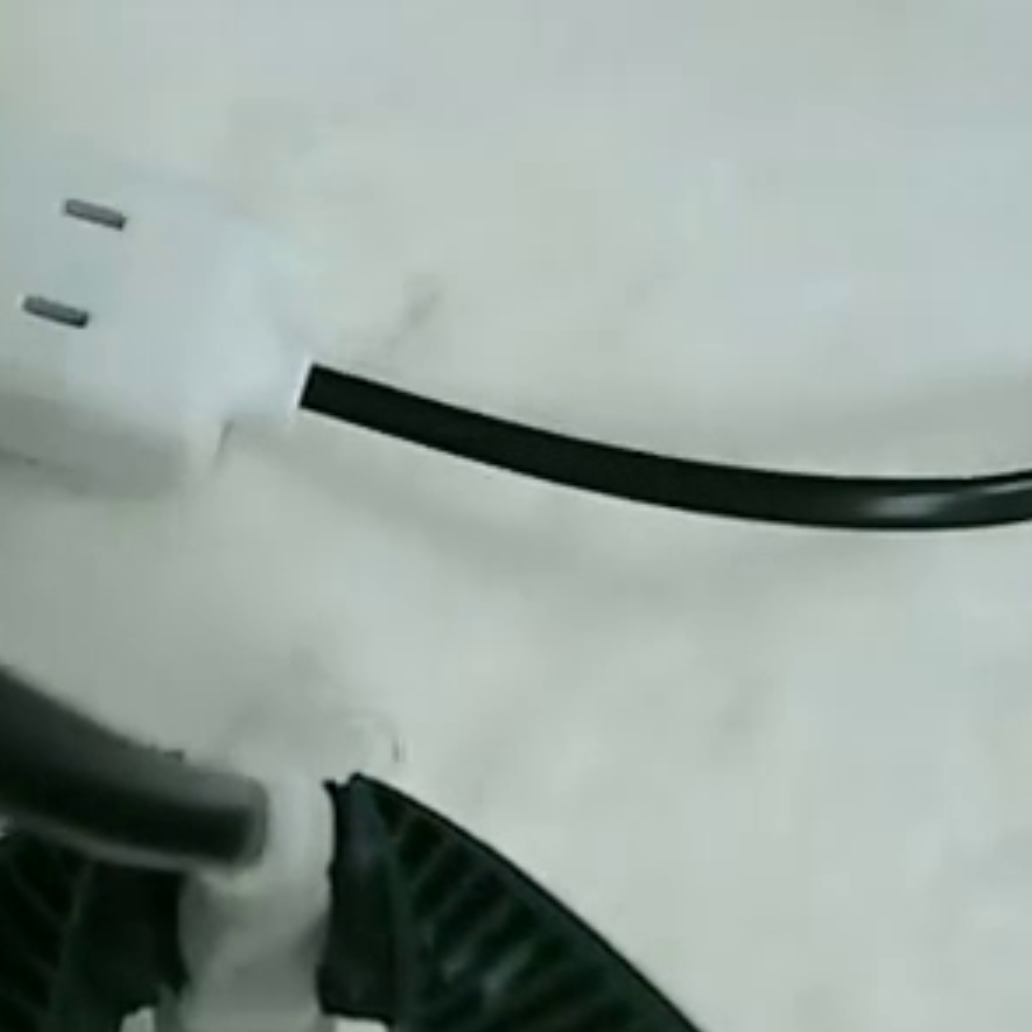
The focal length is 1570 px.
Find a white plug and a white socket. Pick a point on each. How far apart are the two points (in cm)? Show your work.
White plug: pixel (239, 977), depth ≈ 12.4 cm
White socket: pixel (68, 313), depth ≈ 15.6 cm
Difference across the image ≈ 6.1 cm
Depth difference = 15.6 − 12.4 = 3.2 cm
Total distance = √(difference across the image² + depth difference²) = √(6.1² + 3.2²) = 6.9 cm
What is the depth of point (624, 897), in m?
0.16
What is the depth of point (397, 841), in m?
0.12
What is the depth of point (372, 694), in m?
0.17
